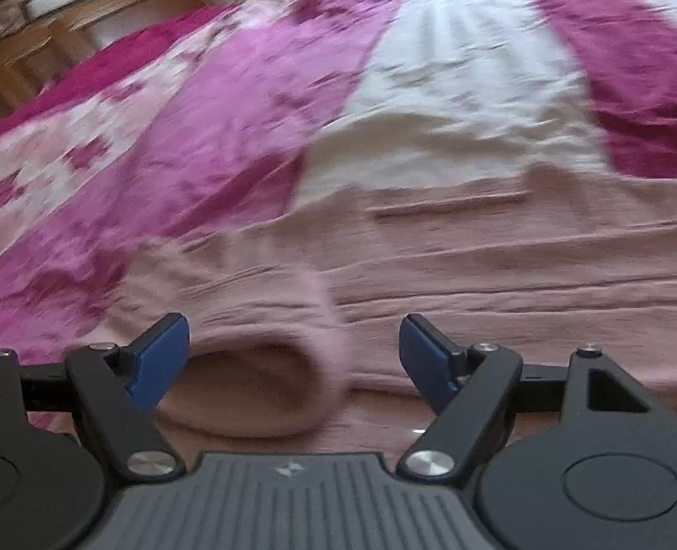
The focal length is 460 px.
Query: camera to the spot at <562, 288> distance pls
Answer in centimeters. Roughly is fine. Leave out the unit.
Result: 26
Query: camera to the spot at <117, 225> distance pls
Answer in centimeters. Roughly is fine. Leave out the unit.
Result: 49
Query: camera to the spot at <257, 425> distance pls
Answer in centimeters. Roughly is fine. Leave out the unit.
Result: 25
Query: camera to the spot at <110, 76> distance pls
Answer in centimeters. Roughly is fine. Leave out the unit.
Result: 94
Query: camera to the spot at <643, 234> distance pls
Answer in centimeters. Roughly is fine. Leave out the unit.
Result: 26
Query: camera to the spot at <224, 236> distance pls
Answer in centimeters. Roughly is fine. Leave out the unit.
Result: 41
